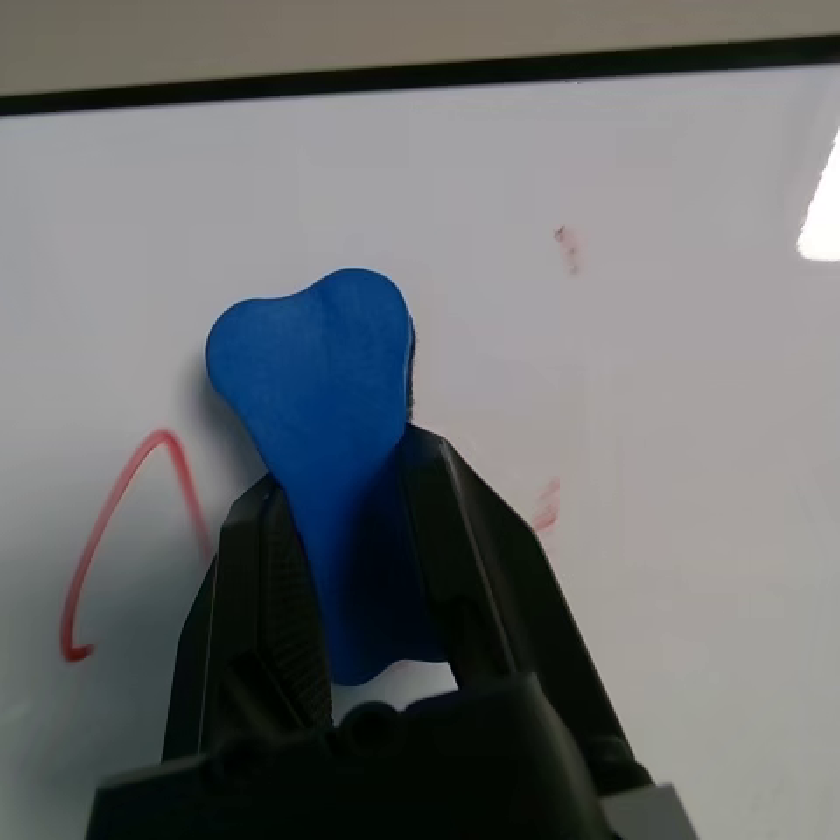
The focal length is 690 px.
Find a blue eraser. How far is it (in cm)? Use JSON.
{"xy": [310, 366], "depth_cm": 12.4}
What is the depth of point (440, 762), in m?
0.06
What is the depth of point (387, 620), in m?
0.13
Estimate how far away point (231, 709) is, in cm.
8.2
